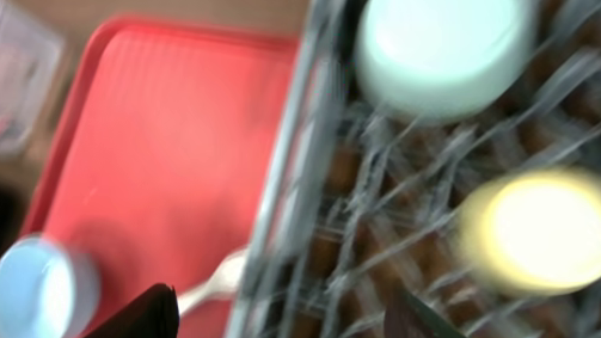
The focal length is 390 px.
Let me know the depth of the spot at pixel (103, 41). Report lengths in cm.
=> approx. 45 centimeters
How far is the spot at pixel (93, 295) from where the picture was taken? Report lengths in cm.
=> approx. 39 centimeters
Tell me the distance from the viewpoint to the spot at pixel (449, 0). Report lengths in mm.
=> approx. 247 millimeters
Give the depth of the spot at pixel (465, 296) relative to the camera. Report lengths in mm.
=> approx. 302 millimeters
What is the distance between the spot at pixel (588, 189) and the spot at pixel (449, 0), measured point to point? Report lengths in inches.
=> approx. 5 inches
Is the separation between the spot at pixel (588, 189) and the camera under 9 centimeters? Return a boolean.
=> false
